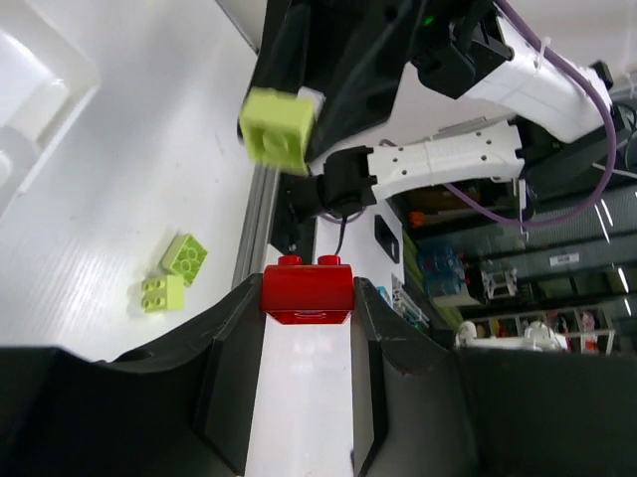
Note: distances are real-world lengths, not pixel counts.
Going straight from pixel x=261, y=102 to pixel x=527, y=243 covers 513.1 cm.
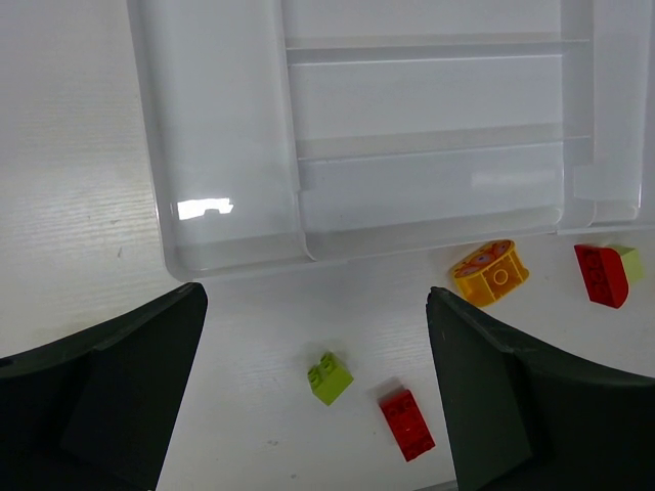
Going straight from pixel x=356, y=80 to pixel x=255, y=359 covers 25.3 cm.
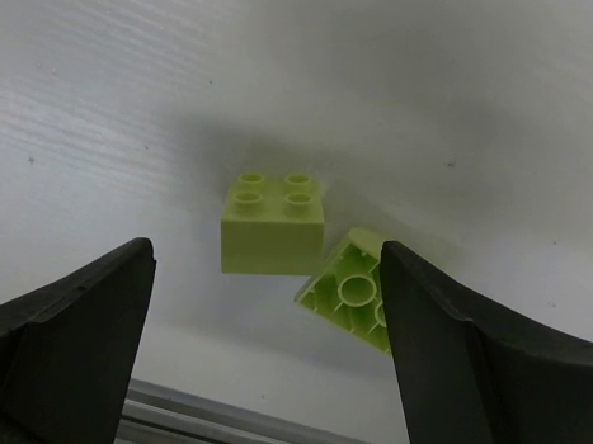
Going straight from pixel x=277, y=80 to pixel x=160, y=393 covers 14.7 cm.
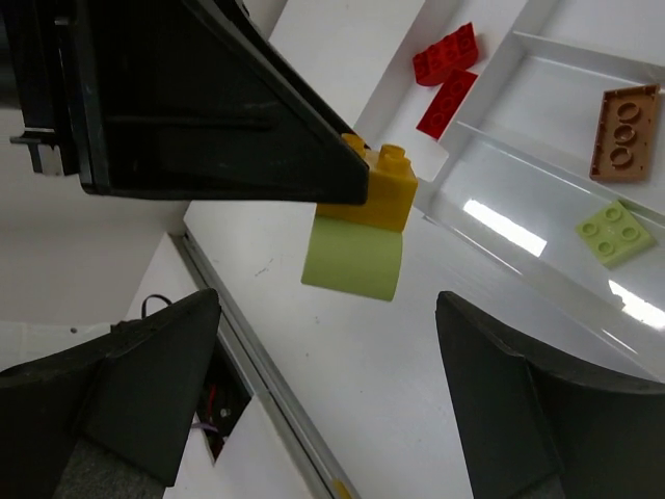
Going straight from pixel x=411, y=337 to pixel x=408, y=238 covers 9.3 cm.
